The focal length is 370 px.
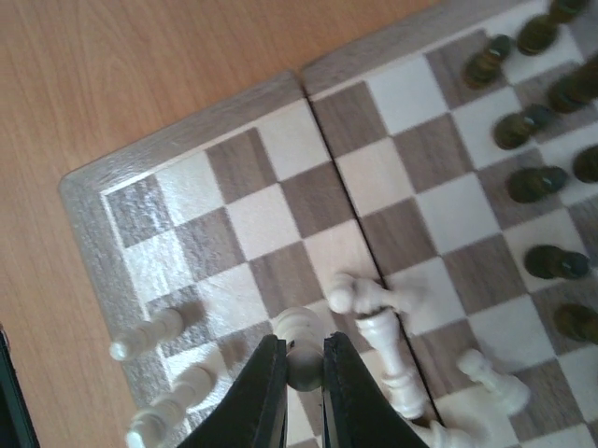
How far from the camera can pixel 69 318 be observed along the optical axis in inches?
8.79

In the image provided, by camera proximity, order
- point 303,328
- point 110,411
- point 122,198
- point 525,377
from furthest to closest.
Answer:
point 110,411, point 122,198, point 525,377, point 303,328

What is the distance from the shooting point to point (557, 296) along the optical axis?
0.164 m

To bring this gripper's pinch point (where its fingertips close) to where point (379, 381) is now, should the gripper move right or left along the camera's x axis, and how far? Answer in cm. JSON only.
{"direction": "right", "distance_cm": 3.7}

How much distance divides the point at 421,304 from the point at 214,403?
11.5 centimetres

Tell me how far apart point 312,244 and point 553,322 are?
0.377ft

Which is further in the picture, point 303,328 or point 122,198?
point 122,198

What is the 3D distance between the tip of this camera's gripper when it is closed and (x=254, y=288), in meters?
0.090

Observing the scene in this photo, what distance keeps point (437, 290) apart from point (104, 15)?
251 mm

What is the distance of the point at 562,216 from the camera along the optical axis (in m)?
0.165

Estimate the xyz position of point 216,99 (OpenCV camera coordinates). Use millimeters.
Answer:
(-49, -73, 214)

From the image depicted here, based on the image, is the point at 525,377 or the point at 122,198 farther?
the point at 122,198

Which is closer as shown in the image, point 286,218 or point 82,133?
point 286,218

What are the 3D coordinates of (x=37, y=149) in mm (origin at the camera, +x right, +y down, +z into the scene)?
(-165, -46, 229)

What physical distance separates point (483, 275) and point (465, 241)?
0.018 meters

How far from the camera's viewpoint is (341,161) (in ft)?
0.583

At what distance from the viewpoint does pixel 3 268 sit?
23.0 centimetres

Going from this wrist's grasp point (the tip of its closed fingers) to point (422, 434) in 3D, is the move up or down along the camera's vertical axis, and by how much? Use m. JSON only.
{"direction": "down", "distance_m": 0.059}

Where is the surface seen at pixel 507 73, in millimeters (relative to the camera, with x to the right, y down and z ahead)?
(97, -70, 169)

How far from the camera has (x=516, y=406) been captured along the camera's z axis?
0.525 ft

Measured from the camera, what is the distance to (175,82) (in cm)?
21.7

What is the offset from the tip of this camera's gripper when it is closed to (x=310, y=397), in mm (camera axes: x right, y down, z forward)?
(4, 51, 82)

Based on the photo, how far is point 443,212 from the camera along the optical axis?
0.171m

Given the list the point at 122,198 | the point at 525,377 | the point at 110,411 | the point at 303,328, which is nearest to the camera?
the point at 303,328

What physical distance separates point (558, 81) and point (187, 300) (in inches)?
7.96

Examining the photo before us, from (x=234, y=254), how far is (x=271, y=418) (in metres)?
0.129

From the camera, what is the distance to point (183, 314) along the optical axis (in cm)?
18.8
